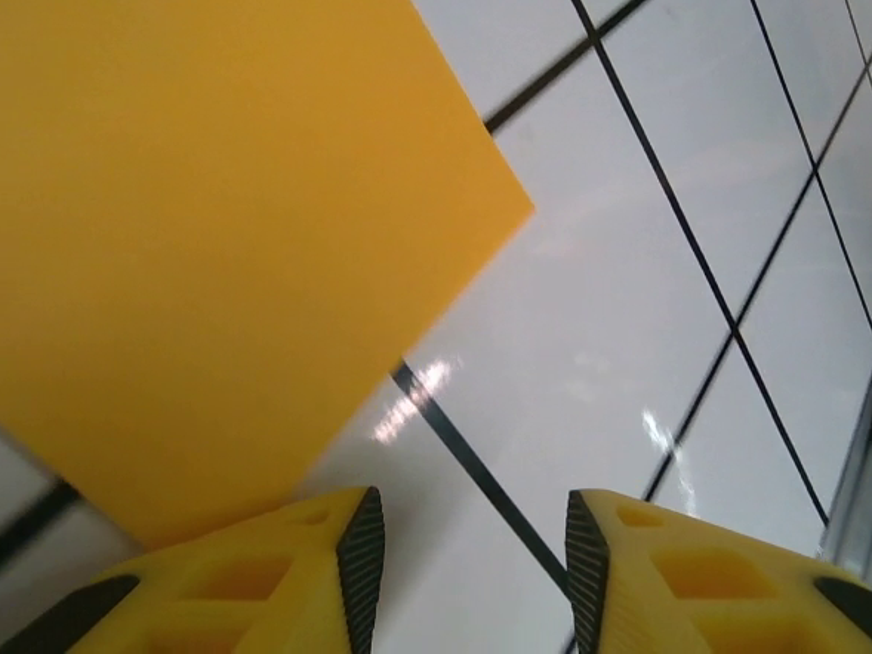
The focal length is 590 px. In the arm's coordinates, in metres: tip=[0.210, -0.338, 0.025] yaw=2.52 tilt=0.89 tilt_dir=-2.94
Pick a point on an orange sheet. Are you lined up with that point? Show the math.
Orange sheet: at (253, 181)
Going straight down, the gripper lands at: (412, 499)
Error right in the image ≈ -0.033 m
Error up in the image ≈ 0.053 m
Image right, in the arm's axes = (cos(yaw), sin(yaw)) = (cos(2.52), sin(2.52)) = (-0.813, 0.582)
Image up, in the arm's axes = (-sin(yaw), cos(yaw)) = (-0.582, -0.813)
Move = error right × image right + error up × image up = -0.033 × (-0.813, 0.582) + 0.053 × (-0.582, -0.813) = (-0.004, -0.062) m
New position = tip + move = (0.210, -0.338) + (-0.004, -0.062) = (0.206, -0.400) m
Distance to move = √((-0.004)² + (-0.062)²) = 0.062 m
Lined up (within 0.02 m)? 0.062 ≥ 0.02, so no
